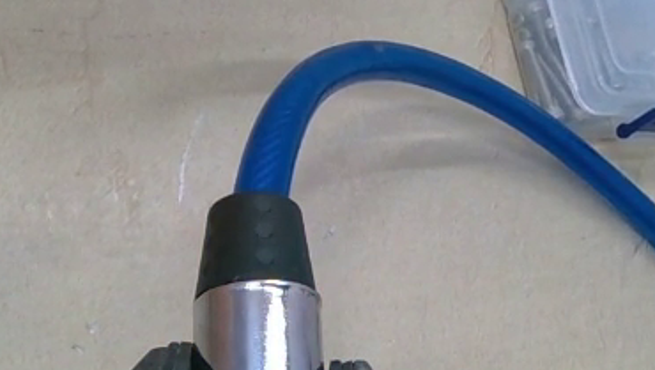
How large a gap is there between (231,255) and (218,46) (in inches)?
6.52

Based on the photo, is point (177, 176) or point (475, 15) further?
point (475, 15)

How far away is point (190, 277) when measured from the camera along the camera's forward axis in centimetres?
25.3

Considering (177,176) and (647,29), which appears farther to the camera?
(647,29)

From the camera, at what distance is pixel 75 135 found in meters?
0.257

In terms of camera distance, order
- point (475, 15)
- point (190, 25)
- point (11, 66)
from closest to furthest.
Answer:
point (11, 66)
point (190, 25)
point (475, 15)

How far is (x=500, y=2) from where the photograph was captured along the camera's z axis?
35.9 centimetres

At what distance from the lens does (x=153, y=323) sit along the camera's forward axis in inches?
9.55

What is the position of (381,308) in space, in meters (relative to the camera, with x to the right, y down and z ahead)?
(0.020, 0.045, 0.276)

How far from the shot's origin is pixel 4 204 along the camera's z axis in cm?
23.9

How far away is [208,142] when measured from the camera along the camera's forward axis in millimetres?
275

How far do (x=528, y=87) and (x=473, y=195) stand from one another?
65mm

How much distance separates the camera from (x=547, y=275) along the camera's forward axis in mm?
310

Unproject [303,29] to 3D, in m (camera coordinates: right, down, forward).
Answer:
(-0.010, -0.062, 0.310)

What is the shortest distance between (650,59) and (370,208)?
0.135 metres

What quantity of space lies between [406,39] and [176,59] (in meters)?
0.101

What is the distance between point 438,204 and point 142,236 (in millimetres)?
117

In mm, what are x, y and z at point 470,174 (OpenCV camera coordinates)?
(58, -4, 314)

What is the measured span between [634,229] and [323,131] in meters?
0.148

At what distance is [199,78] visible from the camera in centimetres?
28.4

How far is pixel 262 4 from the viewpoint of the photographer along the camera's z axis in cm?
30.7

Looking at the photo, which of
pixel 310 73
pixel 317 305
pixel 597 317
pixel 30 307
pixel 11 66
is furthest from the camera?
pixel 597 317
